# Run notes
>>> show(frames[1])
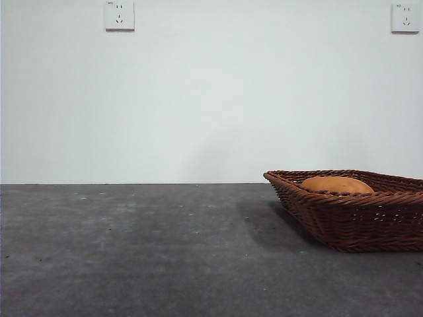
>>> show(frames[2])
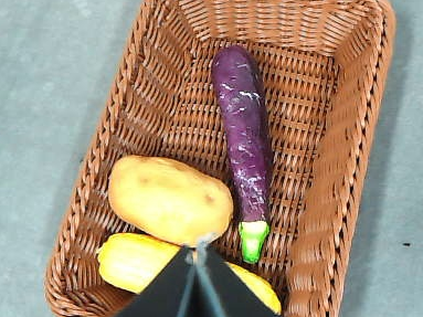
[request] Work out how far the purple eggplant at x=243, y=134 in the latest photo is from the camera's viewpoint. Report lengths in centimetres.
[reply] 37.2 cm
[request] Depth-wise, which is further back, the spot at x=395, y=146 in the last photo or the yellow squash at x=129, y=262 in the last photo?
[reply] The spot at x=395, y=146 in the last photo
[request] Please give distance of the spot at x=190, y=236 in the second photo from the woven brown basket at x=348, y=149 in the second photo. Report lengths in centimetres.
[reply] 12.6 cm
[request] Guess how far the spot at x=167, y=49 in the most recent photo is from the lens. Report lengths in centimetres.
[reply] 42.0 cm
